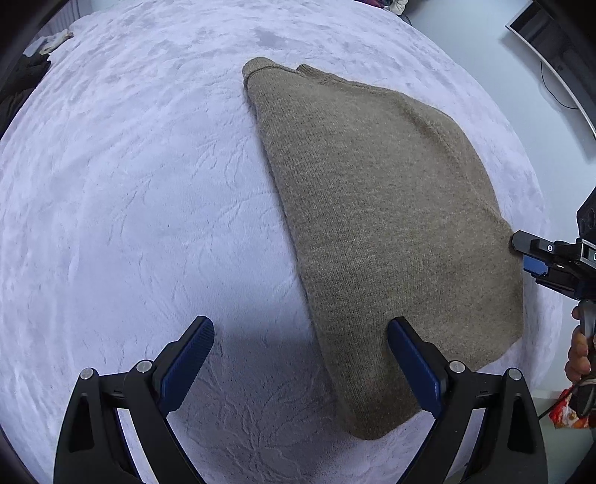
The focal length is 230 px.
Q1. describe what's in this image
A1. A fisheye wrist-cam view of a folded brown knit garment on a pale lilac bed cover, with black gripper jaws with blue pads at the bottom and part of another gripper held by a hand at the right.

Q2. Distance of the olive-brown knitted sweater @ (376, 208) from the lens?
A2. 0.125 m

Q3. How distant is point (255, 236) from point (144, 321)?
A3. 0.090 m

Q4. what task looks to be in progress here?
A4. Folding a garment

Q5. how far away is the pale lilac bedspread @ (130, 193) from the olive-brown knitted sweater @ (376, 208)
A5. 0.173 m

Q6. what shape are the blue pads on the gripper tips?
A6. Elongated with rounded ends

